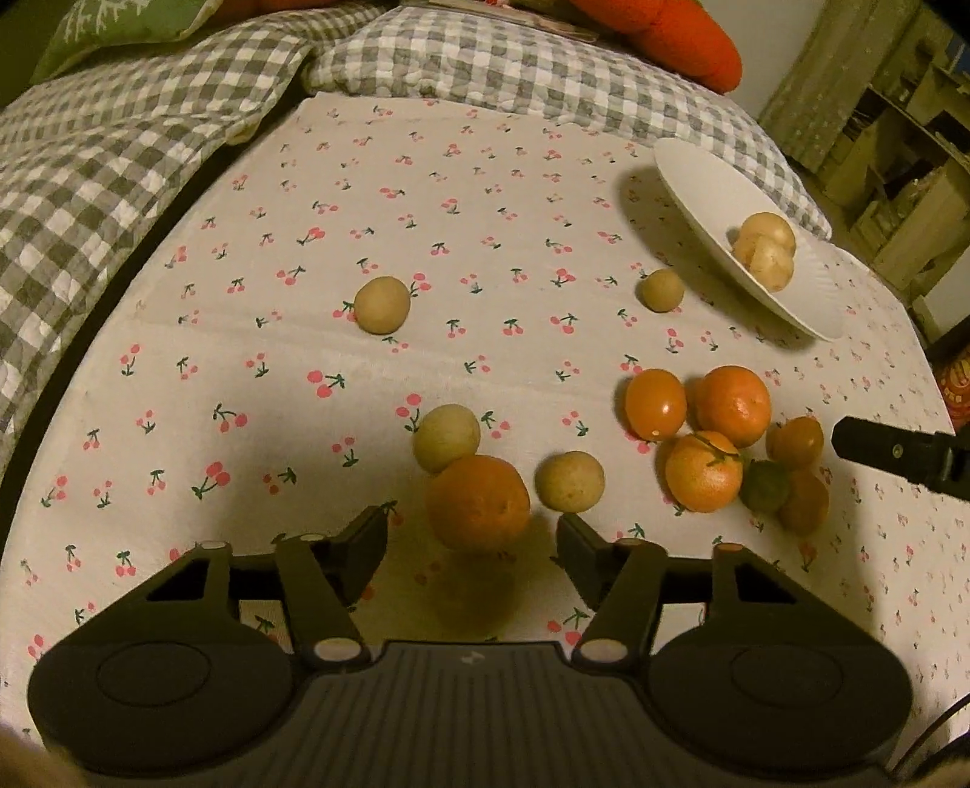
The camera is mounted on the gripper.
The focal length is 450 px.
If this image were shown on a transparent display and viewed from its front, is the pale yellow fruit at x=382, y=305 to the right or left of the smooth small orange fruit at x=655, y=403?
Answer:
left
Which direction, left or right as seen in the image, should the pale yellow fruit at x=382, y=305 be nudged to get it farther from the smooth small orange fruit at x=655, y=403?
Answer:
left
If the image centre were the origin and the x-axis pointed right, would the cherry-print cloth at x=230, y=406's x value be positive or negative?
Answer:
negative
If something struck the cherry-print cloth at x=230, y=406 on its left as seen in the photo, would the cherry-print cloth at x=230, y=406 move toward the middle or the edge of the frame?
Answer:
the middle
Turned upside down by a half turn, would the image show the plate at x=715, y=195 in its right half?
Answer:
no
